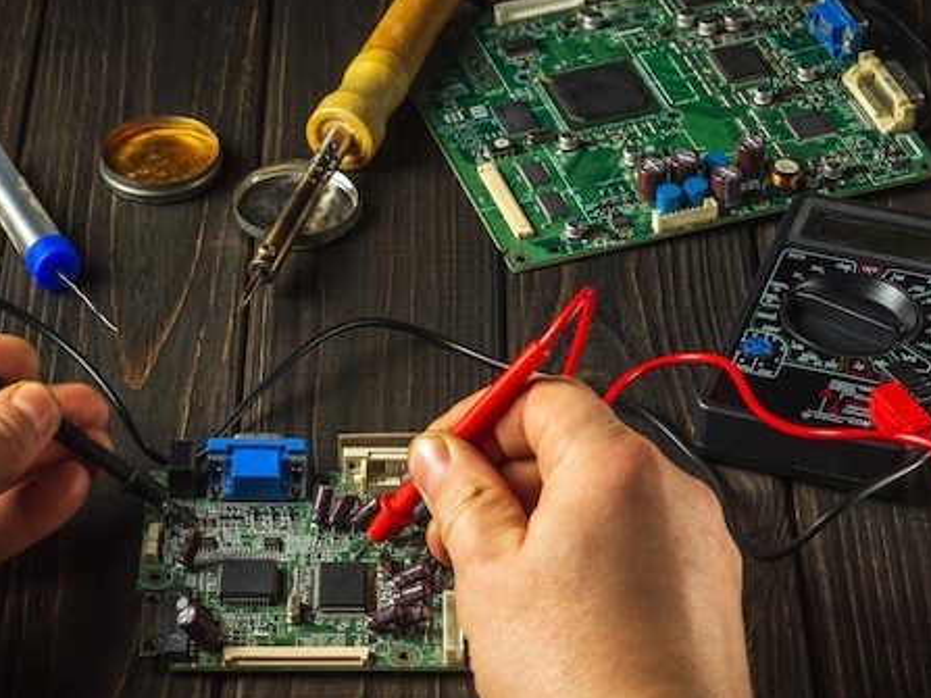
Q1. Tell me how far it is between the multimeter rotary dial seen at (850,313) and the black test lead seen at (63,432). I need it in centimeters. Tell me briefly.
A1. Roughly 25.8 cm.

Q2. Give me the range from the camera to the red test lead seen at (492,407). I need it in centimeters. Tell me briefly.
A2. Looks like 70.0 cm.

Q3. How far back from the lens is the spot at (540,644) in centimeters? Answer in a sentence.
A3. The depth is 64.9 cm.

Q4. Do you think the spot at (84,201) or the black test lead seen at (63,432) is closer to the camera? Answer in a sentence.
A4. I'd say the black test lead seen at (63,432).

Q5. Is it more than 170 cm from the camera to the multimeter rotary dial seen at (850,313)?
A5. No

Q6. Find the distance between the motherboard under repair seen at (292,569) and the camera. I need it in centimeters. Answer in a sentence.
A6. The depth is 75.0 cm.

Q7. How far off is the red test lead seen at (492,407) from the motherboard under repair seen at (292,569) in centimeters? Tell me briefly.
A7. ~9.1 cm

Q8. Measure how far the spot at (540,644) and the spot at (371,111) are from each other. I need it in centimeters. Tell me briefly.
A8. Best guess: 28.4 cm.

